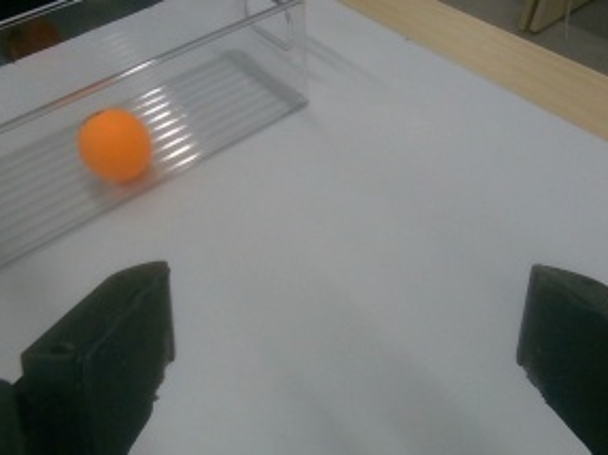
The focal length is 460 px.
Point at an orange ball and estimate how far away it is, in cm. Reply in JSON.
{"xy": [113, 139], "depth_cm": 25.2}
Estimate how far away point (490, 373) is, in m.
0.20
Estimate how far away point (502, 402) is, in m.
0.19
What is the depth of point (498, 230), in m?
0.25
